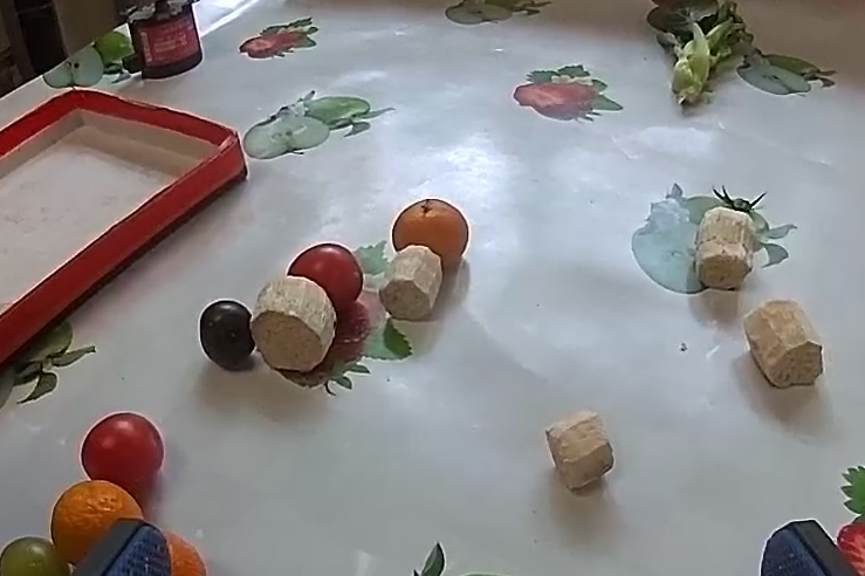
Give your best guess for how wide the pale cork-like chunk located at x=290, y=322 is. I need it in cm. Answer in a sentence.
That'd be about 3.5cm.
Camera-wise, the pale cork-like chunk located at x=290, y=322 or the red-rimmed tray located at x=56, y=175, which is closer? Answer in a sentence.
It's the pale cork-like chunk.
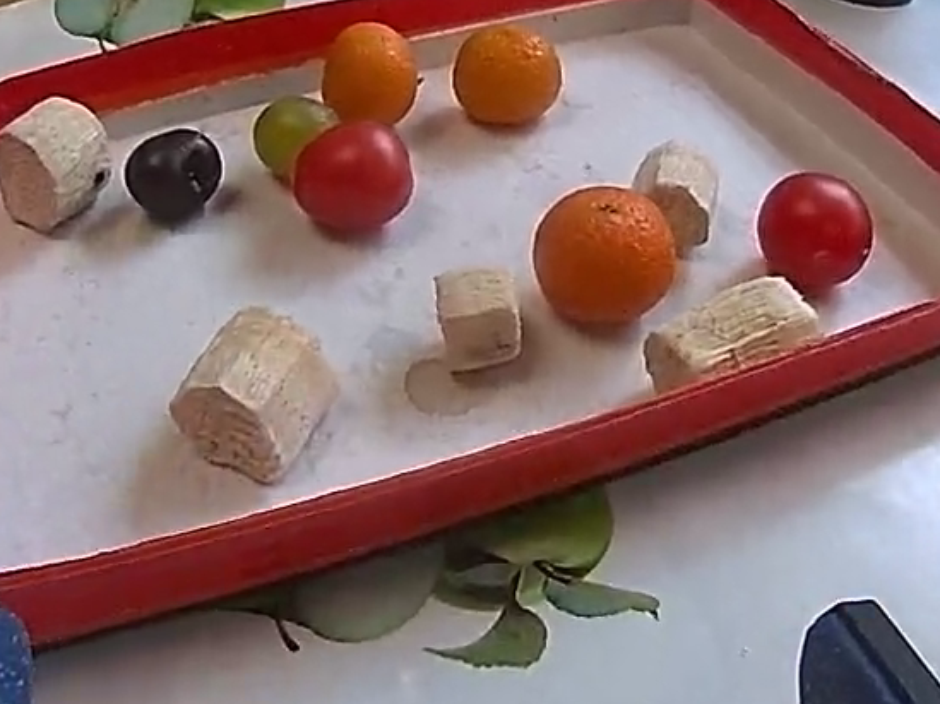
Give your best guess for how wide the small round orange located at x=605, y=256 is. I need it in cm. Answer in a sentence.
That'd be about 3.6cm.
